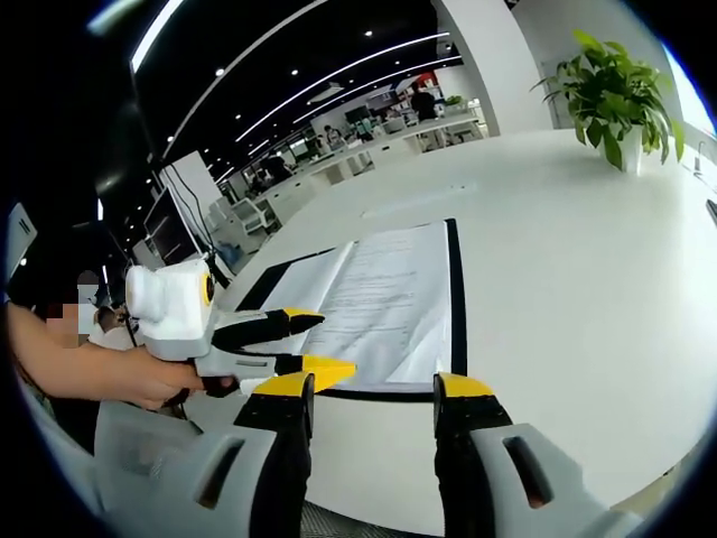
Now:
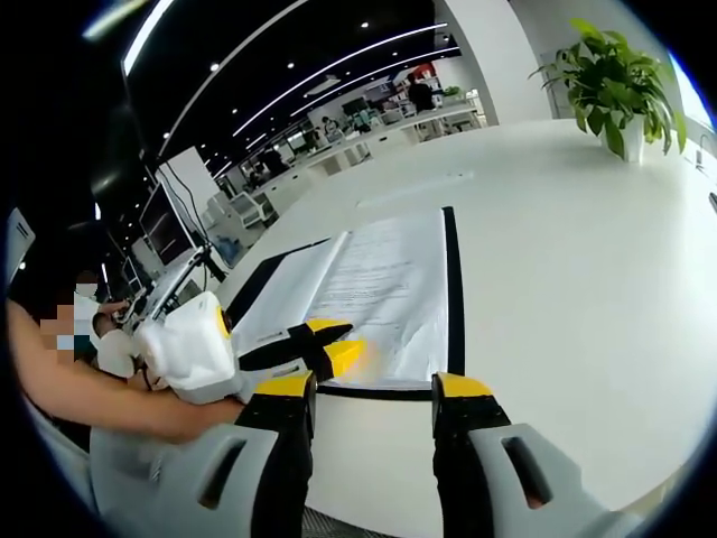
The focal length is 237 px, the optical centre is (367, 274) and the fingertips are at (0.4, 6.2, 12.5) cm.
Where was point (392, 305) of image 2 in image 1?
[397, 312]
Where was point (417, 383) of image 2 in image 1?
[420, 386]
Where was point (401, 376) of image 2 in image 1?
[405, 379]
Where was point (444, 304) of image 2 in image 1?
[447, 311]
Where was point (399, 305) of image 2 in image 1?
[404, 312]
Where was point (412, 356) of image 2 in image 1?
[417, 360]
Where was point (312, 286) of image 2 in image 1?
[319, 293]
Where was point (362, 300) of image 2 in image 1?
[367, 306]
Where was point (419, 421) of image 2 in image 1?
[421, 422]
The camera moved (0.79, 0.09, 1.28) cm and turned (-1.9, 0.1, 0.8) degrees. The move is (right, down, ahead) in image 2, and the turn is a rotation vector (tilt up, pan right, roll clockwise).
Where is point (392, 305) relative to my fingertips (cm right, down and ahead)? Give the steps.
In image 1: (397, 312)
Lens distortion: small
With the camera's turn undone = (397, 312) rotated by (1.9, -0.1, -0.8) degrees = (397, 304)
Disparity in x = 397 - 392 = 5 px, too small to triangulate
Depth ≈ 25.6 cm
Right of the camera = (x - centre x) × depth / focal length = (392 - 367) × 25.6 / 237 = 2.7 cm
Down from the camera = (y - centre y) × depth / focal length = (305 - 274) × 25.6 / 237 = 3.3 cm
Offset = (right, down, depth) - fingertips = (2.7, 3.3, 25.6) - (0.4, 6.2, 12.5) = (2.3, -2.9, 13.1) cm
Between the fingers? no
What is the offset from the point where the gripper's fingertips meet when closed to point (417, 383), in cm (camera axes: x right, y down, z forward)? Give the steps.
In image 1: (420, 386)
Lens distortion: small
With the camera's turn undone = (420, 386) rotated by (1.9, -0.1, -0.8) degrees = (420, 376)
Disparity in y = 376 - 383 = -7 px, too small to triangulate
Depth ≈ 17.8 cm
Right of the camera ≈ 4.1 cm
Down from the camera ≈ 9.1 cm
Offset = (right, down, depth) - fingertips = (4.1, 9.1, 17.8) - (0.4, 6.2, 12.5) = (3.7, 2.9, 5.3) cm
Between the fingers? no
